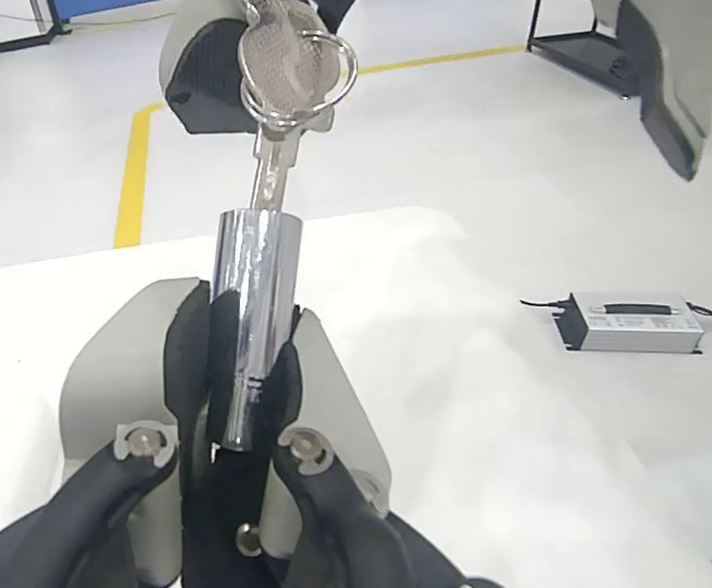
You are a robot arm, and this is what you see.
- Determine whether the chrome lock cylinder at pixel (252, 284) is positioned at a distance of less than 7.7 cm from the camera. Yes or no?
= No.
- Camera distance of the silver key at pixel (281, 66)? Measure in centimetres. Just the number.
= 13.5
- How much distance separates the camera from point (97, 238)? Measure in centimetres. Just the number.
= 174.6
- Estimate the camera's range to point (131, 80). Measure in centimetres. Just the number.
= 314.2
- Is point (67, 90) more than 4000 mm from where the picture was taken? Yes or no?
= No.
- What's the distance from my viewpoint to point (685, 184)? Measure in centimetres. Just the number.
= 205.3
